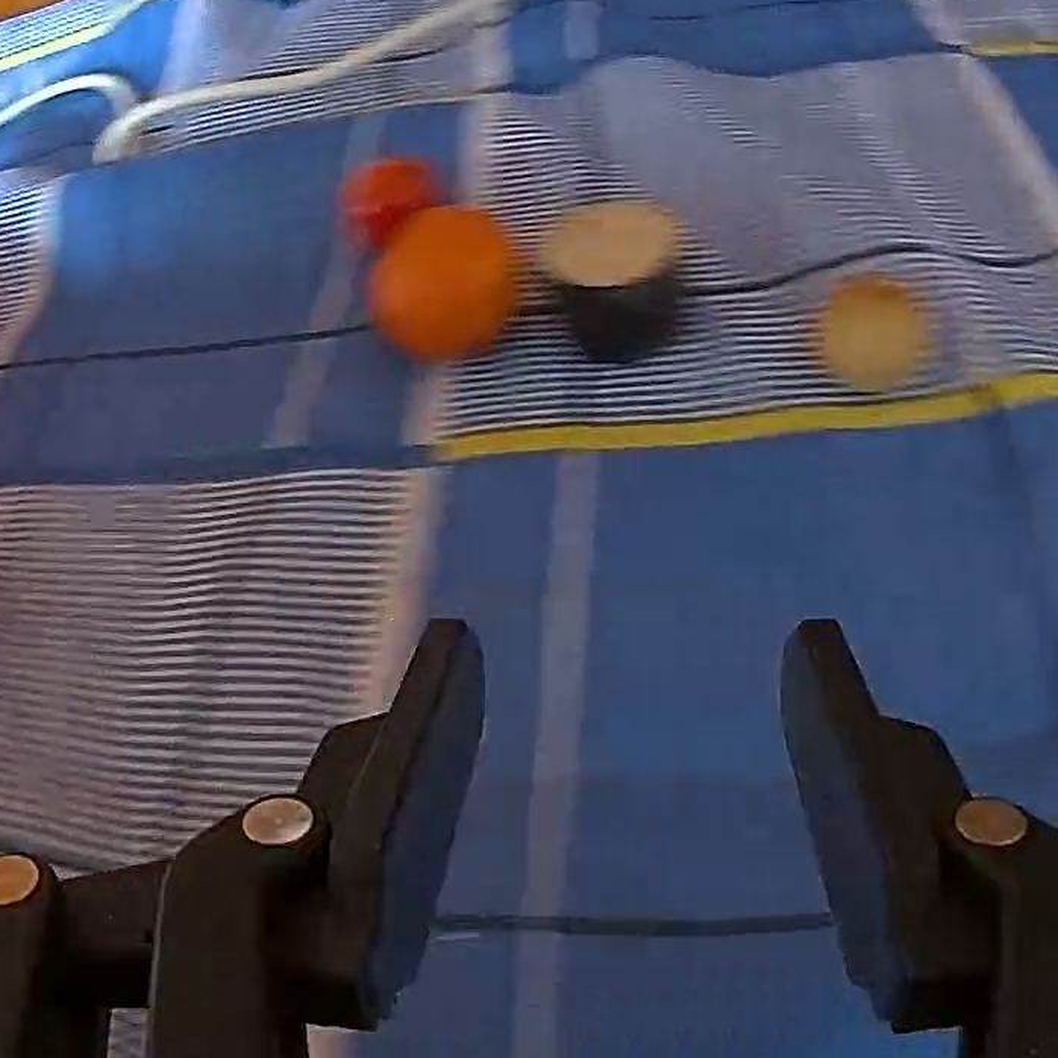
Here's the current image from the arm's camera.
Looking at this photo, what's the depth of the red tomato located at (390, 196) (cm)? A rough figure will do. Digits only. -> 26
is the small pale fruit located at (870, 331) thinner than 4 cm across -> Yes
